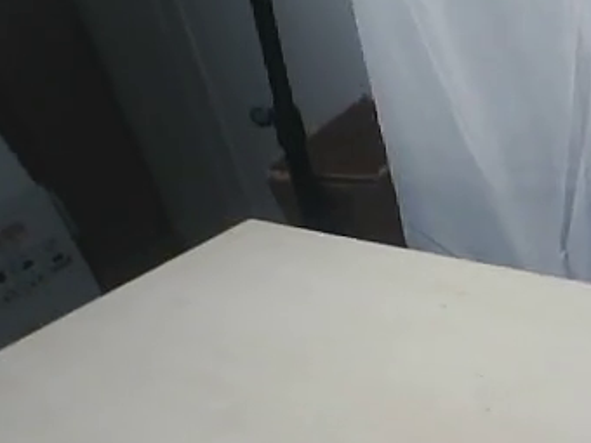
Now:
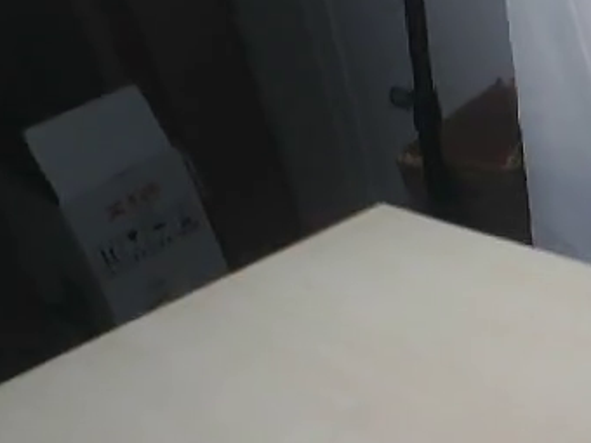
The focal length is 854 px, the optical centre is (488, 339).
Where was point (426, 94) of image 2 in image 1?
[287, 111]
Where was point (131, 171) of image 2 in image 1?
out of view
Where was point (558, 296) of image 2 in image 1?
[427, 291]
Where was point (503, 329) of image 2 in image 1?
[375, 327]
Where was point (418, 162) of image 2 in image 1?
[286, 177]
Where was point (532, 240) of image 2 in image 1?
[405, 242]
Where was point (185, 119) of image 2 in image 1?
[46, 154]
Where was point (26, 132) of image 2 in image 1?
out of view
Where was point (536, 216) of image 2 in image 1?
[406, 219]
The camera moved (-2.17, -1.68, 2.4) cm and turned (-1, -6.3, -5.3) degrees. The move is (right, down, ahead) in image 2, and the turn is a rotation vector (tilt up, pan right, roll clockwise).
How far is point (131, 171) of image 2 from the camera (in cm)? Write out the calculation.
Match in image 1: out of view, so can't triangulate
Depth by eye ~ 134.9 cm
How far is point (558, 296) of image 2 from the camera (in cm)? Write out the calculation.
Match in image 1: (427, 291)
Lens distortion: small
With the camera's turn undone = (427, 291) rotated by (1, 6.3, 5.3) degrees = (526, 275)
Shift in x = 526 - 558 = -32 px
Pixels from centre = 526 - 488 = 38 px
Depth = (focal length * move right - pixels from centre * move ahead) / shift = (854 * (-2.17) - 38 * 2.4) / (-32) = (-1853.18 - 91.2) / (-32) = -1944.38 / (-32) = 60.8 cm
